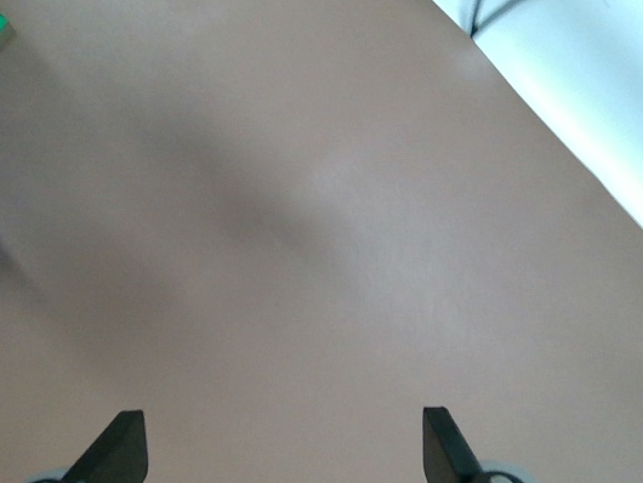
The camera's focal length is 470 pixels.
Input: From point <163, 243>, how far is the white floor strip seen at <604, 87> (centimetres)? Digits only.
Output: 52.8
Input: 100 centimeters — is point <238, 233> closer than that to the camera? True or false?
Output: True
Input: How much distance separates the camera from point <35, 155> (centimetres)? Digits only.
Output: 55.3
